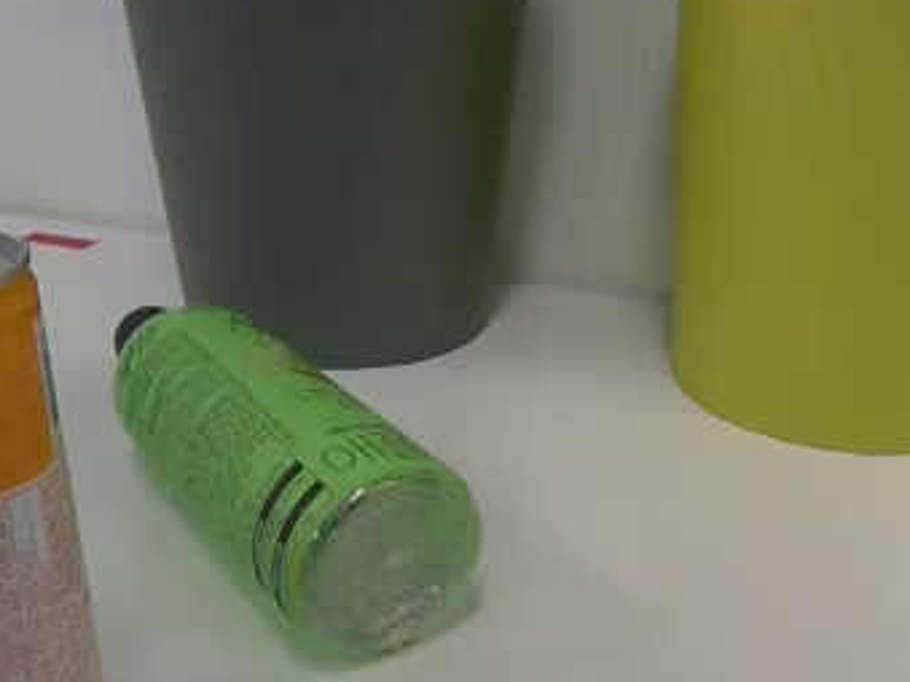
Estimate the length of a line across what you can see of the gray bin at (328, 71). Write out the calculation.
Actual span: about 16.6 cm
Opposite edges: (139, 77), (508, 113)
Span in pixels = sqrt((508 - 139)^2 + (113 - 77)^2) = 371 px
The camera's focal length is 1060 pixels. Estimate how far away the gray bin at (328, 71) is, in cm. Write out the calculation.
Distance from the camera = focal length * actual span / span in pixels = 1060 * 16.6 / 371 = 47.4 cm
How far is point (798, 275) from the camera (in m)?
0.44
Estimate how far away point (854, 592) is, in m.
0.37
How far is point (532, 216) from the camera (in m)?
0.64
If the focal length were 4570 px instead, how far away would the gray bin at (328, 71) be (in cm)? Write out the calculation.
Distance from the camera = focal length * actual span / span in pixels = 4570 * 16.6 / 371 = 204.5 cm
